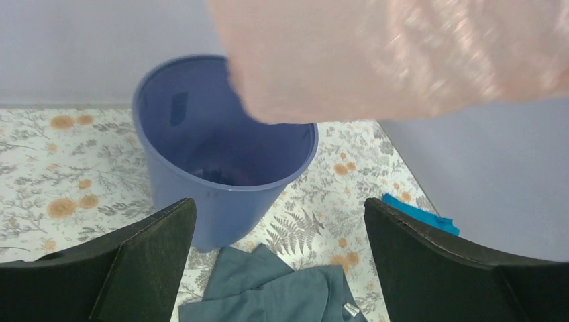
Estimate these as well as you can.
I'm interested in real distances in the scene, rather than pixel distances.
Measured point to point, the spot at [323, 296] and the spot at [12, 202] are 0.56 m apart.
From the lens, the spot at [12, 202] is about 0.48 m away.
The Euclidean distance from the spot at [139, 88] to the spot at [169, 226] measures 0.30 m.
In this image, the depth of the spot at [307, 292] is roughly 0.54 m.
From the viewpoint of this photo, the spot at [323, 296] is 0.54 m away.
